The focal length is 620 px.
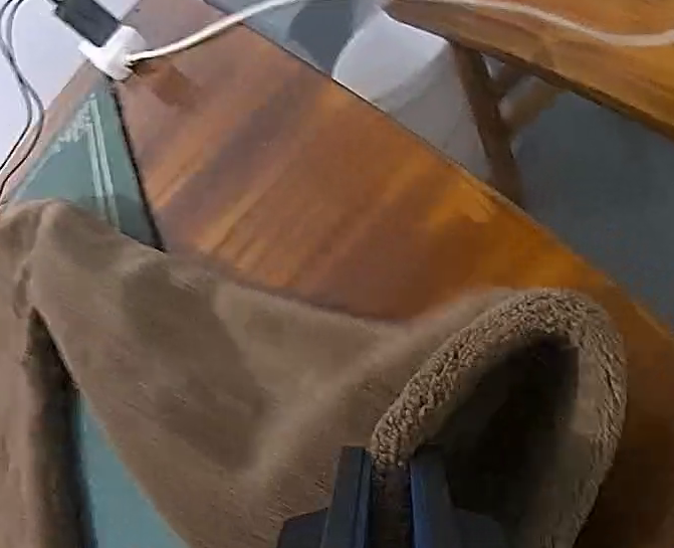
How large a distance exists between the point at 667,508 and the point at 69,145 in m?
0.69

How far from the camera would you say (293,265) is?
0.30 metres

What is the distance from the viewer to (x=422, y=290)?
0.24 metres

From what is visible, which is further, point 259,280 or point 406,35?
point 406,35

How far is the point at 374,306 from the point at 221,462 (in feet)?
0.30

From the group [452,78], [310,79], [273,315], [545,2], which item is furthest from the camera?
[452,78]

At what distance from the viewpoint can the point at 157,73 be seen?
58.8 cm

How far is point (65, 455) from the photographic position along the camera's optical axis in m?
0.34

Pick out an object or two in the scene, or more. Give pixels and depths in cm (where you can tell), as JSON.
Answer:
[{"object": "sleeve cuff", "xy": [512, 389]}, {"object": "table", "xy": [341, 190], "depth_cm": 30.7}]

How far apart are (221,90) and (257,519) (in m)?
0.35

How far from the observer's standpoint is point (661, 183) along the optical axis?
3.253 feet

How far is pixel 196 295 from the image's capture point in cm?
27.6

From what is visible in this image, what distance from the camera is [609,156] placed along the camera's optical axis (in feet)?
3.56

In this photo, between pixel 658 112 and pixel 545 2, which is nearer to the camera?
pixel 658 112

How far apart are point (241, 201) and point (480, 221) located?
0.541ft

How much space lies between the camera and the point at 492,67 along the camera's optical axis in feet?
3.22

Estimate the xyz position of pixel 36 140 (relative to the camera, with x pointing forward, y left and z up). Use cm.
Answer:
(81.4, 43.9, 19.7)

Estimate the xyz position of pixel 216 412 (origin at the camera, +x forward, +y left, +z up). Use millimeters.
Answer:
(222, 45, -51)
